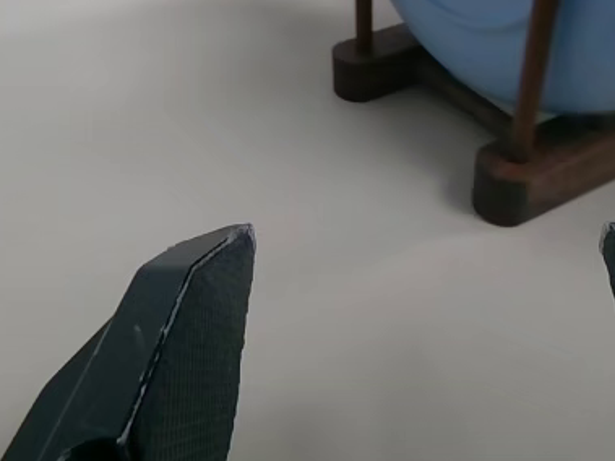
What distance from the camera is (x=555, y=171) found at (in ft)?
0.675

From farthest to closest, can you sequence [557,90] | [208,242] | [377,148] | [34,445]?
[377,148] > [557,90] > [208,242] > [34,445]

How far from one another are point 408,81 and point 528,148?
0.086m

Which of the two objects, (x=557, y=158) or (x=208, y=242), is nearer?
(x=208, y=242)

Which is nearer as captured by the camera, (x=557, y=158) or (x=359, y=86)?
(x=557, y=158)

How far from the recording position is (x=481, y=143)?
24.7 cm

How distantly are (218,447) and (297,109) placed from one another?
0.203 m

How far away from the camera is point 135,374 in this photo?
6.5 cm

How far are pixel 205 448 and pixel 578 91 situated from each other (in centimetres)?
16.3

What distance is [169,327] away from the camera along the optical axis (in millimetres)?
70

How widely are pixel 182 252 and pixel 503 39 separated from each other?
0.156m

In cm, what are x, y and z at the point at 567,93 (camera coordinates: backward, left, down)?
(-19.4, -8.2, -4.3)

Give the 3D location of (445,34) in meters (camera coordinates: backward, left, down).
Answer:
(-0.230, -0.051, -0.073)

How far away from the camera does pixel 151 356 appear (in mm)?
67

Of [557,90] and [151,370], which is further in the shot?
[557,90]

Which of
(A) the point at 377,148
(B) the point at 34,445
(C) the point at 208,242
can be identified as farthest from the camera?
(A) the point at 377,148

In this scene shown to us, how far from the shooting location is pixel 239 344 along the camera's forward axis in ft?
0.322

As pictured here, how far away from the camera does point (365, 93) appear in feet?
0.887

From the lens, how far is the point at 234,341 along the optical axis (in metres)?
0.095

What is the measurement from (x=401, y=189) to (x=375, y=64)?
0.065 metres

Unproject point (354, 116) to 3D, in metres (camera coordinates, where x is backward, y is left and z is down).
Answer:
(-0.266, -0.020, -0.048)

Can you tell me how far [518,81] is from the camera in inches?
7.63

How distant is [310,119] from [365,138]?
27mm
